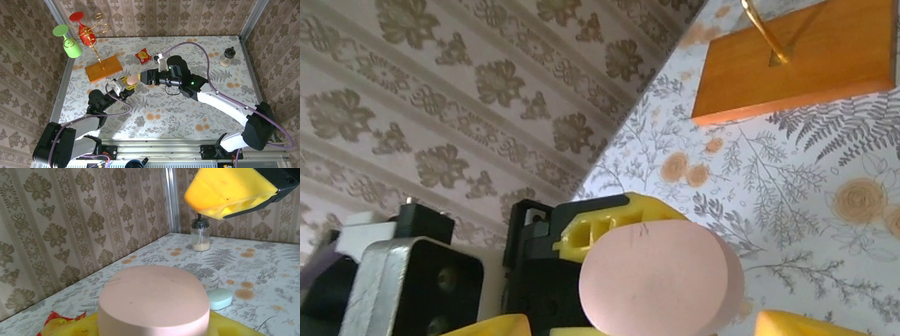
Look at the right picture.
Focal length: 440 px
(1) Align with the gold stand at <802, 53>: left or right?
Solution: right
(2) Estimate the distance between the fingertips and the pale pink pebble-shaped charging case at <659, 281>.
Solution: about 5 cm
